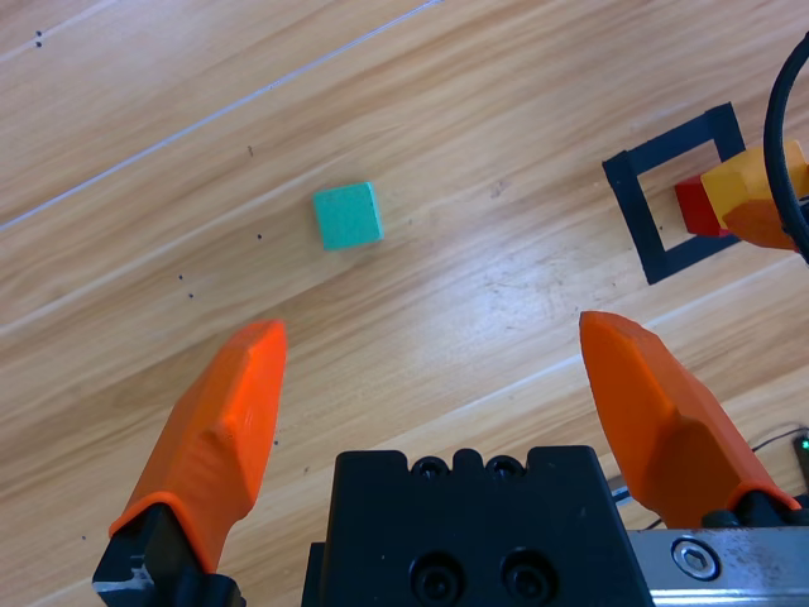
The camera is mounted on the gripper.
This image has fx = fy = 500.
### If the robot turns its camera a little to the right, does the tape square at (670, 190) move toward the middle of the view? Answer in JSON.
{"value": "yes"}

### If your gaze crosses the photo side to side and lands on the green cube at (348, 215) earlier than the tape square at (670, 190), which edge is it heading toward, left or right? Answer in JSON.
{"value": "right"}

